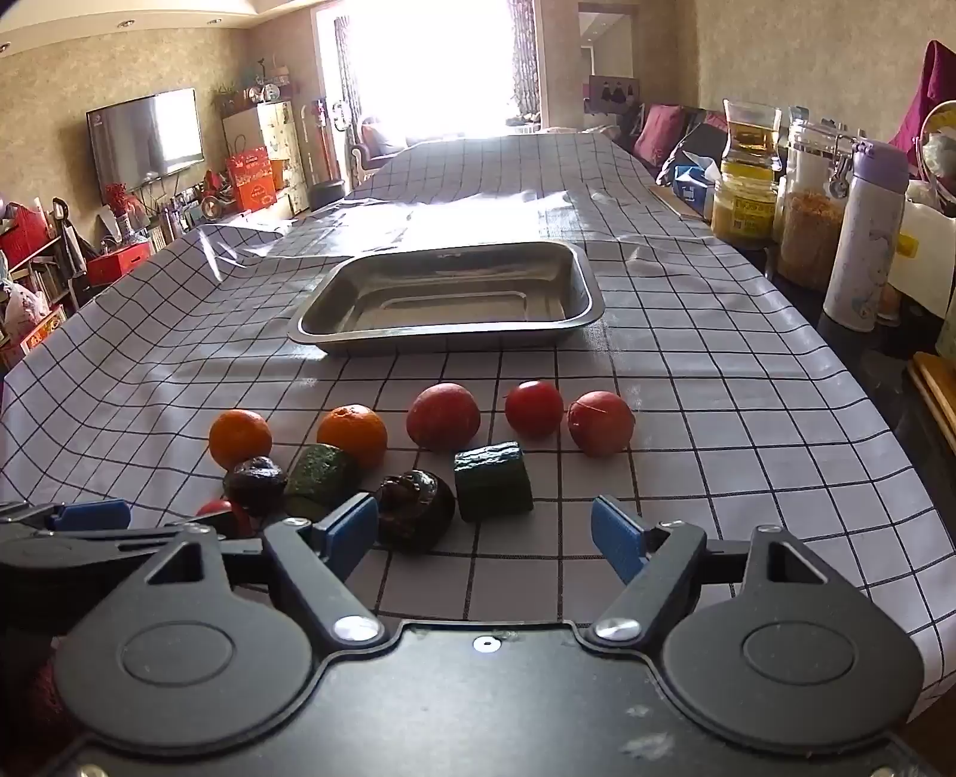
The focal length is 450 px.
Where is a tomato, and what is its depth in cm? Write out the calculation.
Position in the image: (532, 406)
Endpoints: (505, 410), (563, 410)
Apparent size = 563 - 505 = 58 px
Real size ~ 3.3 cm
Distance = focal length * real size / apparent size = 450 * 3.3 / 58 = 25.6 cm
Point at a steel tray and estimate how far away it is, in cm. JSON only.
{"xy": [512, 295], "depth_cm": 41.1}
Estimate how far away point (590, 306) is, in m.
0.320
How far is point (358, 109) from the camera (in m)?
3.789
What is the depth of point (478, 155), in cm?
87.0
